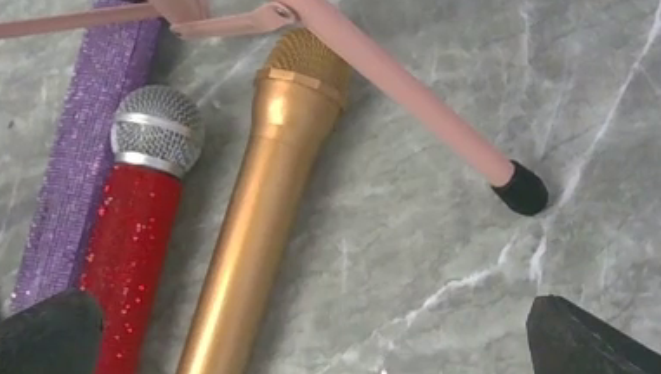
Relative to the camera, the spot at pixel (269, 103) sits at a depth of 15 inches.
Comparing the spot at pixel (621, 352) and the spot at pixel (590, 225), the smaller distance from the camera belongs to the spot at pixel (621, 352).
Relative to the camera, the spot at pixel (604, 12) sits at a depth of 15 inches.
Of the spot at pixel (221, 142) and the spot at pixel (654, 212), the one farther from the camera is the spot at pixel (221, 142).
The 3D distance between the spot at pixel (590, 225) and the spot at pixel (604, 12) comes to 4 inches.
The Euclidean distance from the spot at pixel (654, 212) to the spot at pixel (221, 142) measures 9 inches.
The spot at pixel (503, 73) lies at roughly 15 inches from the camera.
